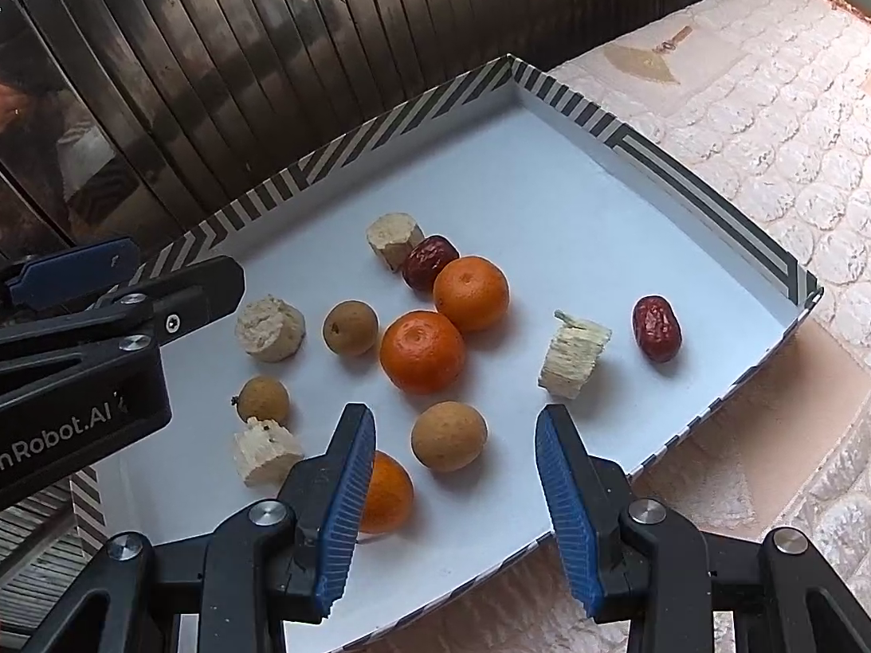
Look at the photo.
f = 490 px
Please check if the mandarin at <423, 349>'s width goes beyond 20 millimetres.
yep
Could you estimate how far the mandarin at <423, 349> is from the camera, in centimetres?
19.0
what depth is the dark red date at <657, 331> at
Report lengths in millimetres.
183
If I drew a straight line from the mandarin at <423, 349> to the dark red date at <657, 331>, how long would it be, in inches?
3.7
